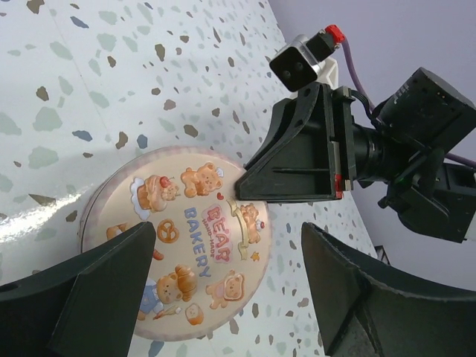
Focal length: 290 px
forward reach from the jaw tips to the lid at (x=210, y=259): 0.6 in
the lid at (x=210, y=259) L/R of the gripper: left
